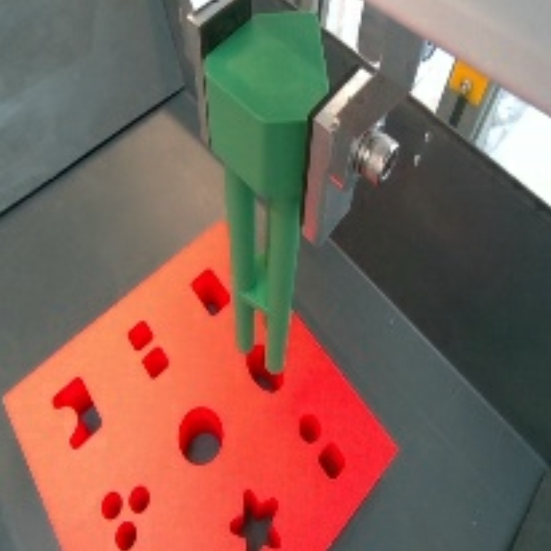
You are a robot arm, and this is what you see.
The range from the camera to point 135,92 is 53.1 cm.
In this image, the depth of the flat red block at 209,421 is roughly 35.4 cm.
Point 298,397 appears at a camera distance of 35.1 cm.
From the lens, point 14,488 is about 34.3 cm away.
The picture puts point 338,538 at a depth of 35.6 cm.
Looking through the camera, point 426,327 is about 43.8 cm away.
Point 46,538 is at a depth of 33.1 cm.
